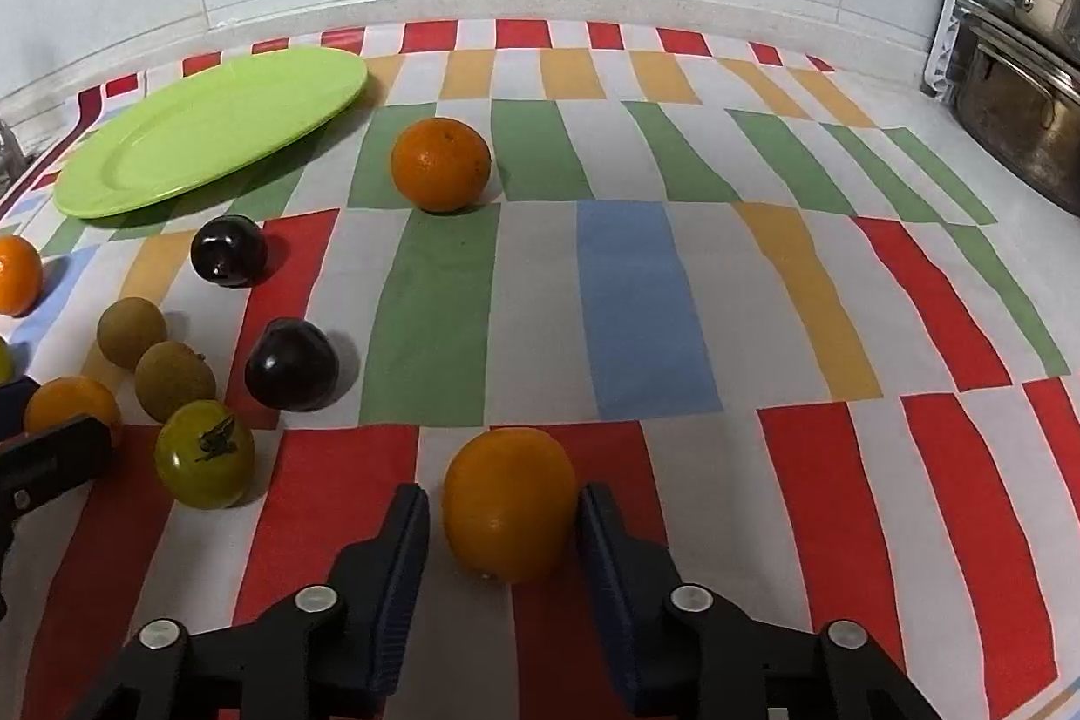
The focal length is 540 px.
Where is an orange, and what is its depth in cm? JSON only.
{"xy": [511, 484], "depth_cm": 10.7}
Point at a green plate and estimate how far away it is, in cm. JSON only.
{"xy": [215, 122], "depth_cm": 29.3}
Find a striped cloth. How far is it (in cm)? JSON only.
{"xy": [763, 307], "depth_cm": 17.7}
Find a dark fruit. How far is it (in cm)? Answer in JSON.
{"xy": [293, 365], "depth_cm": 14.1}
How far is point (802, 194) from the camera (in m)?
0.228
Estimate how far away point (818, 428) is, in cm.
14.3
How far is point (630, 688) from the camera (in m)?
0.065
